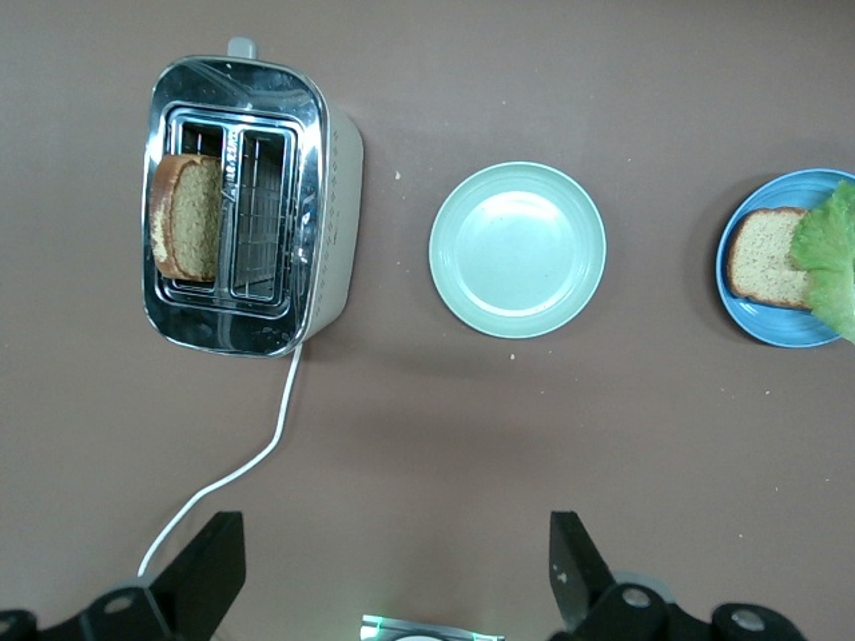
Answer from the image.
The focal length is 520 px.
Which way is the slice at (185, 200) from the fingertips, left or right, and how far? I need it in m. 0.187 metres to the left
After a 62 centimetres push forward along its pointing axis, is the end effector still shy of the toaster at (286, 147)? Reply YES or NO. NO
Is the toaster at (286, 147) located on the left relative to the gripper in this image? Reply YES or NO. YES
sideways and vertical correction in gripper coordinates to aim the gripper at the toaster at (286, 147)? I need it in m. 0.109 metres to the left / 0.185 metres up
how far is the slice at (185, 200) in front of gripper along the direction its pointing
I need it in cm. 25.9 centimetres
